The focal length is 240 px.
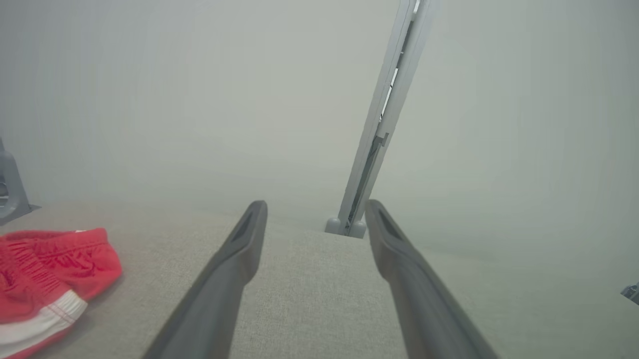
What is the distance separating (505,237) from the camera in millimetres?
715

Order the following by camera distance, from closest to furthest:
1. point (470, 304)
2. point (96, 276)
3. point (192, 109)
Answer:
point (96, 276) → point (470, 304) → point (192, 109)

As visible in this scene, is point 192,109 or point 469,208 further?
point 469,208

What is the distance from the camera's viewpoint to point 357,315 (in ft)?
0.860

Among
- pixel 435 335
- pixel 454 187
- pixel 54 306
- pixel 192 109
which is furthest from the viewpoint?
pixel 454 187

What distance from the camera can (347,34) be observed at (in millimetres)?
508

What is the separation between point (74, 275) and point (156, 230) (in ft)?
0.418

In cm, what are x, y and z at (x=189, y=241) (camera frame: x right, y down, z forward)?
(-17.2, 6.7, 32.2)

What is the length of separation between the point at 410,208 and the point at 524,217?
0.330m

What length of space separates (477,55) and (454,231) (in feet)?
1.519

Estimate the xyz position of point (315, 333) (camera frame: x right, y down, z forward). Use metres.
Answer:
(-0.004, 0.138, 0.234)

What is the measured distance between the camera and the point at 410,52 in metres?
0.527

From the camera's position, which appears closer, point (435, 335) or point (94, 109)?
point (435, 335)

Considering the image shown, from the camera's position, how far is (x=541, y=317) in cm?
32.3

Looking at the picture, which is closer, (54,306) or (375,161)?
(54,306)

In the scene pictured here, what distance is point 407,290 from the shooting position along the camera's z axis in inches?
2.63

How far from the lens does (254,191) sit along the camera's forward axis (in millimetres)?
672

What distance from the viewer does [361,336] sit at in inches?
9.49

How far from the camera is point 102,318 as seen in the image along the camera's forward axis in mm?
204

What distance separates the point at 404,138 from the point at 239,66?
421 millimetres

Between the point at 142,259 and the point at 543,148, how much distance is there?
2.804 ft

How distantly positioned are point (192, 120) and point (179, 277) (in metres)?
0.453

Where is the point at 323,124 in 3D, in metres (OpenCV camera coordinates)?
(0.009, -0.160, 0.590)
